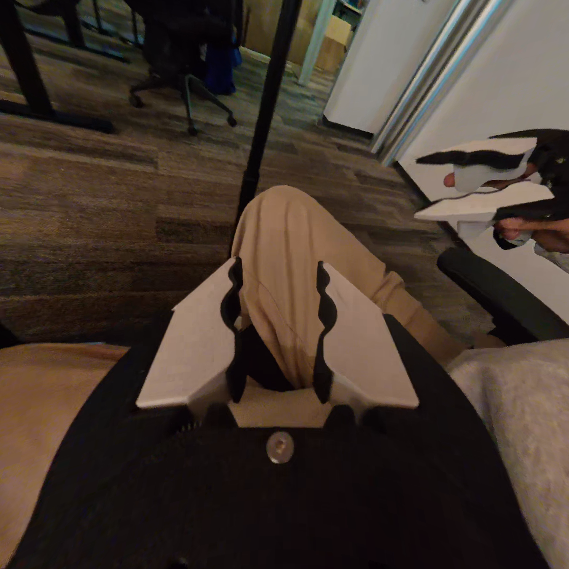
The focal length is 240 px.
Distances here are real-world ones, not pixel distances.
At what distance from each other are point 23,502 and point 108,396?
5.10 inches

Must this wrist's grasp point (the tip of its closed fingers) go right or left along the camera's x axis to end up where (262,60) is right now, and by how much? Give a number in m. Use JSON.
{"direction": "left", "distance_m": 0.288}

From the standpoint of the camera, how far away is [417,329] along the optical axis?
0.267 meters

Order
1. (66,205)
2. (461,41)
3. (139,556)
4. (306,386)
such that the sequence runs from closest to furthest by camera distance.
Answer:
(139,556) → (306,386) → (66,205) → (461,41)

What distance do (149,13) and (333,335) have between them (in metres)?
1.925

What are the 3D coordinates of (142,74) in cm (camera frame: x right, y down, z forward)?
(-108.2, -159.5, 181.3)

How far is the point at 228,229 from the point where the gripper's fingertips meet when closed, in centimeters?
113.9

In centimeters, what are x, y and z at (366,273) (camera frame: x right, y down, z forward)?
(9.7, -1.3, 28.3)

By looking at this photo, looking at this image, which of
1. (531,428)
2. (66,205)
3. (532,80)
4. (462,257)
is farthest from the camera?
(532,80)

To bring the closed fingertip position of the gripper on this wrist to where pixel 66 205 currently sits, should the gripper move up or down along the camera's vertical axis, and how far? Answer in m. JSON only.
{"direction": "up", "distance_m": 0.311}

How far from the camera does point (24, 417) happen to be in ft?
0.468

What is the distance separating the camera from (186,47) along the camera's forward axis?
1.466m

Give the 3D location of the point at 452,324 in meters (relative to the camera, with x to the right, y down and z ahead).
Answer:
(0.975, 0.234, 1.384)

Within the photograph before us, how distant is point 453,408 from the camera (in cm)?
6.1

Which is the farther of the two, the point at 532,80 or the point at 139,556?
the point at 532,80

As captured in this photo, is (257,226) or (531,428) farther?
(257,226)

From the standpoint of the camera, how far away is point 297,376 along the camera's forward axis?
22.9 cm

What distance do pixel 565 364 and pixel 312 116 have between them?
3026 millimetres

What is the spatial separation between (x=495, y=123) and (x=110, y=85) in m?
2.679

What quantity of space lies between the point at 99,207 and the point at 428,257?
1960 millimetres

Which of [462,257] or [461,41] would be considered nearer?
[462,257]

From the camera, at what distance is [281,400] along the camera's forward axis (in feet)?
0.628

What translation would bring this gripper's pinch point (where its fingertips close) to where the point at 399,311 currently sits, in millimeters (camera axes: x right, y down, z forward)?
(131, 46, 119)

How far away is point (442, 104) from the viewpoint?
2030 mm

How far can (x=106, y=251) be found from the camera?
93.1cm

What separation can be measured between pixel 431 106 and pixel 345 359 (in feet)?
9.192

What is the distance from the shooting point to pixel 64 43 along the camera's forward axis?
1680mm
